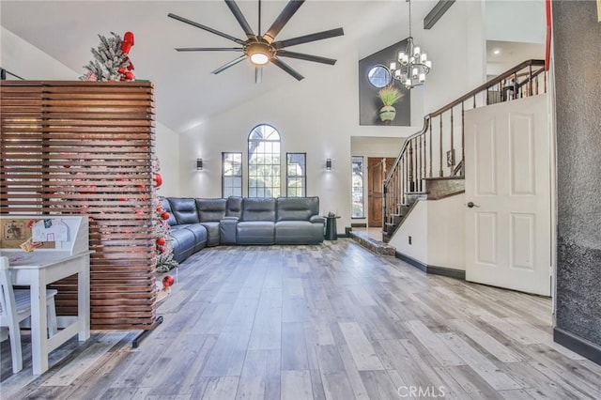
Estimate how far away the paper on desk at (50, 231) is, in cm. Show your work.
Edge pixels: (31, 230), (68, 230)
Physical size ~ 23.5 cm
Apparent size = 68 - 31 = 37 px
Focal length ~ 270 px
Distance = focal length * physical size / apparent size = 270 * 23.5 / 37 = 171.5 cm
